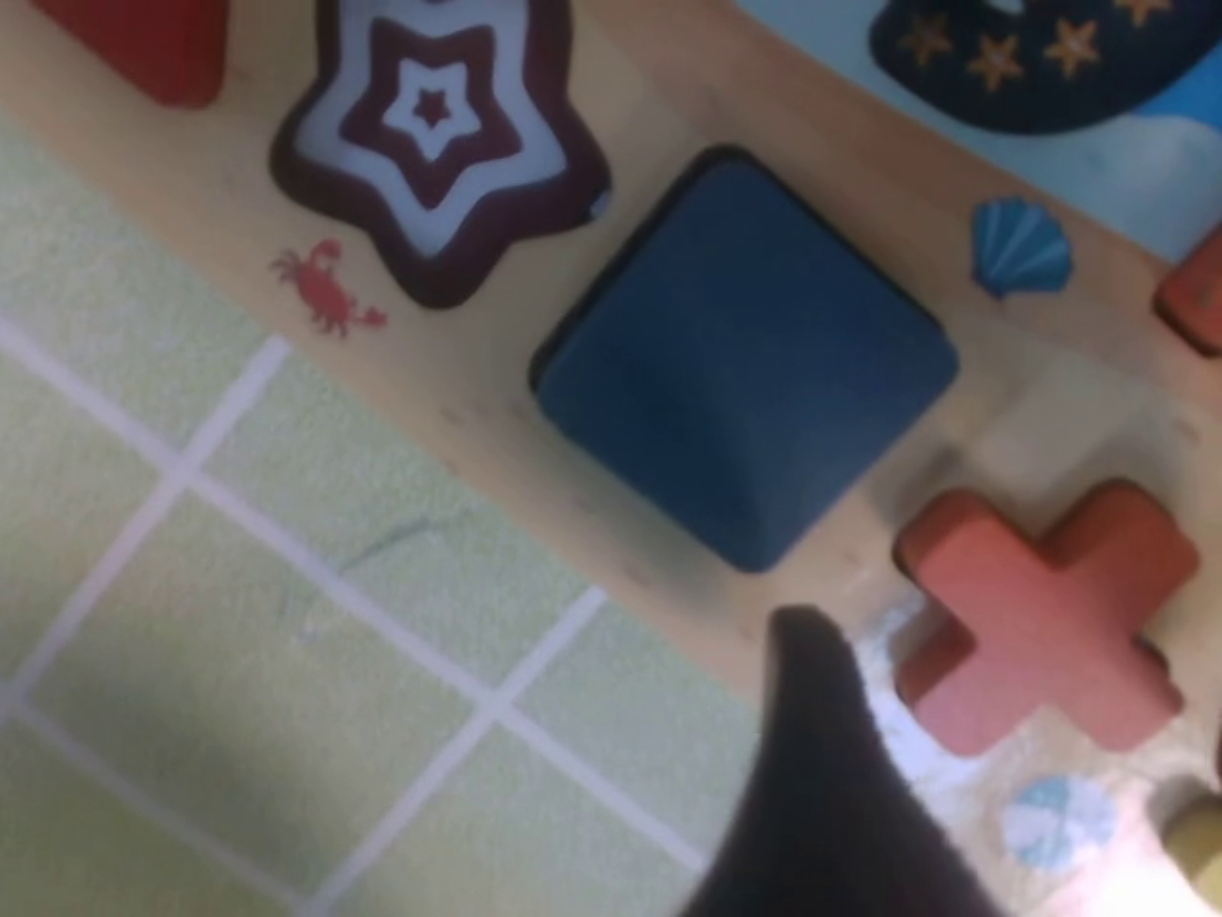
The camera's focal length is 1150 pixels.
Q1. How wide does the hand have to open to take the dark blue square at (745, 352)? Round it. Reply in plain English.
A1. In reality, the dark blue square at (745, 352) is 0.04 m wide.

Q2. How far off is the dark blue square at (745, 352) from the star at (442, 115)? Round it. Reply in plain English.
A2. A straight line from the star at (442, 115) to the dark blue square at (745, 352) would be 0.04 m long.

